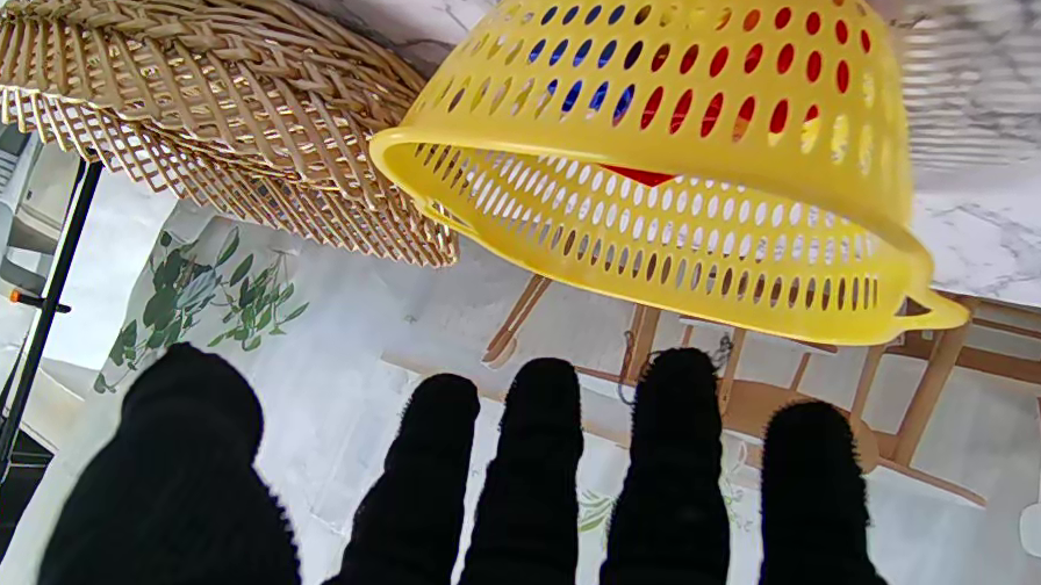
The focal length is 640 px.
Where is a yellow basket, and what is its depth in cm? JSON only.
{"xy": [650, 136], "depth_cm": 14.0}
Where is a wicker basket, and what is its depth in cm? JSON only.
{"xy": [200, 84], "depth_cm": 24.7}
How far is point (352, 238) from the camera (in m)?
0.460
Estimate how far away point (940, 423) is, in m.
0.591
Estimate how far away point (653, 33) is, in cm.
15.5
